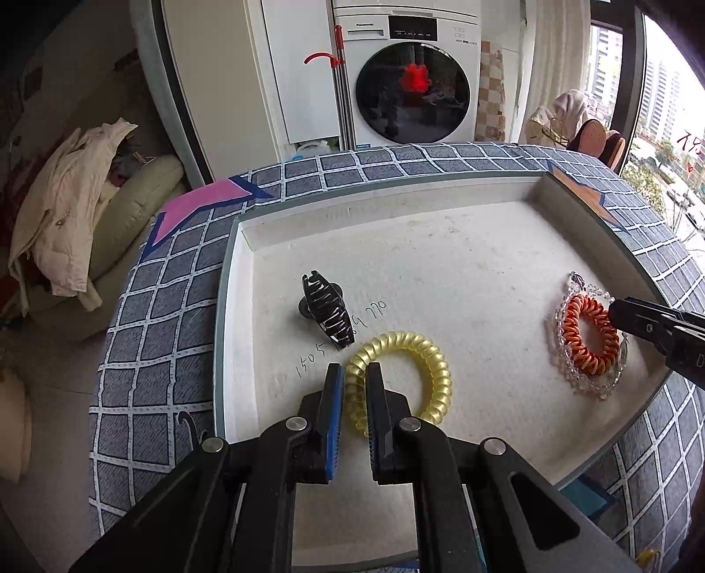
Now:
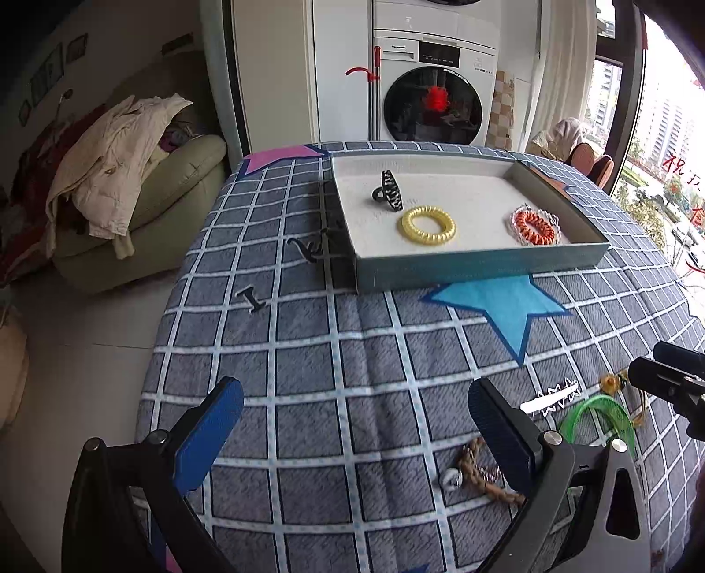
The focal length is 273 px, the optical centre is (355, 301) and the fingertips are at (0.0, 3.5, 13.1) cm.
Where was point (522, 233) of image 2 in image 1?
[572, 358]
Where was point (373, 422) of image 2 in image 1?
out of view
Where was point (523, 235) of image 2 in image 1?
[574, 361]
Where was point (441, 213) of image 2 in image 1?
[421, 345]
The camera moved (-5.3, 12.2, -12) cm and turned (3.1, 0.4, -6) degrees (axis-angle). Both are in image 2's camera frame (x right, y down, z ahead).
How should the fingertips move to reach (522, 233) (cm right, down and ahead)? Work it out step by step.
Match in image 1: (572, 358)
Lens distortion: too large to triangulate
Estimated depth ≈ 23.9 cm
Right of the camera ≈ 17.4 cm
Down from the camera ≈ -7.1 cm
Offset = (right, down, depth) − fingertips = (17.4, -7.1, 23.9) − (0.0, 3.5, 13.1) = (17.4, -10.6, 10.8) cm
Between the fingers? no
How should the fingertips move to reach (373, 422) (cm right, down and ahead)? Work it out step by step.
Match in image 1: out of view, so can't triangulate
Estimated depth ≈ 14.1 cm
Right of the camera ≈ 1.0 cm
Down from the camera ≈ 6.7 cm
Offset = (right, down, depth) − fingertips = (1.0, 6.7, 14.1) − (0.0, 3.5, 13.1) = (1.0, 3.2, 1.0) cm
Between the fingers? no
